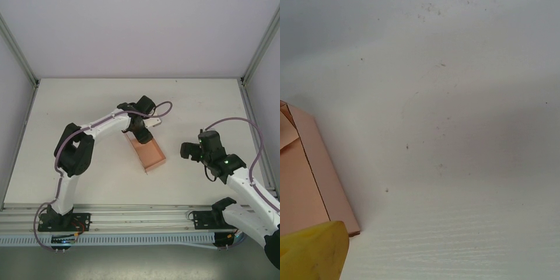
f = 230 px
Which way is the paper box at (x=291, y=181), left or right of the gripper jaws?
Left
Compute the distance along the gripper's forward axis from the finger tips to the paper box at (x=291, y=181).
134 millimetres
